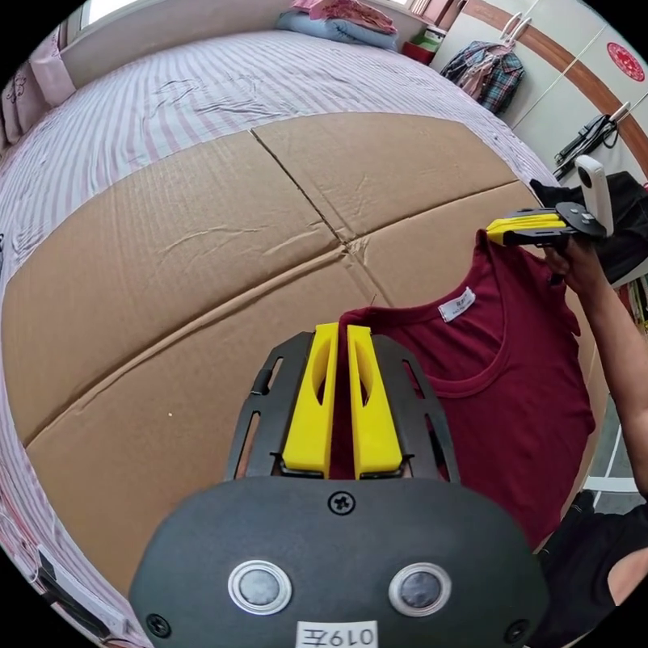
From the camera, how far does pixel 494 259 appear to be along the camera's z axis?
0.312m

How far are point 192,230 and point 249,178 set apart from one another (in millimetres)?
111

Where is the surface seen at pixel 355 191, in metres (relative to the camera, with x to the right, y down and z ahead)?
(0.045, -0.194, 0.302)

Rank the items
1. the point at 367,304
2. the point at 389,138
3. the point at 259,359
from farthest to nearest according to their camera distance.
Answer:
the point at 389,138 > the point at 367,304 > the point at 259,359

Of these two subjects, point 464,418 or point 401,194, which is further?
point 401,194

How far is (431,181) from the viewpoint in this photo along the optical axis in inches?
13.90

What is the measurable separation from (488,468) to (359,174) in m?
0.477

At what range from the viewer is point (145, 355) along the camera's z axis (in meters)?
0.193

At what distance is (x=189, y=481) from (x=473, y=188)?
0.685 m

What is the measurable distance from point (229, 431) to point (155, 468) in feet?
0.315

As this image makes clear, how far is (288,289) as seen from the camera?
0.244m

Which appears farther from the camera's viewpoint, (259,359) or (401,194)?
(401,194)

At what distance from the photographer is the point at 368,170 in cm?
32.1

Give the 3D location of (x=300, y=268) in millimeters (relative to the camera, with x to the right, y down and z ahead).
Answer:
(-26, -62, 253)

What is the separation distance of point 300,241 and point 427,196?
0.249 meters

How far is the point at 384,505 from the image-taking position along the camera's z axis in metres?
0.045

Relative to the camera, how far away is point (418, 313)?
258mm

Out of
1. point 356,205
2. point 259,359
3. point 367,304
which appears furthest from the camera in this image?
point 356,205

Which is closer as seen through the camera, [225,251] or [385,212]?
[225,251]

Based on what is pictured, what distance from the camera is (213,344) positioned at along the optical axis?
21.3 cm

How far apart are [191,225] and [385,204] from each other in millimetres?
269

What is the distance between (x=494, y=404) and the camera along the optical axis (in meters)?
0.251

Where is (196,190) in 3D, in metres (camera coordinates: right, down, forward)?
(-0.174, -0.181, 0.252)
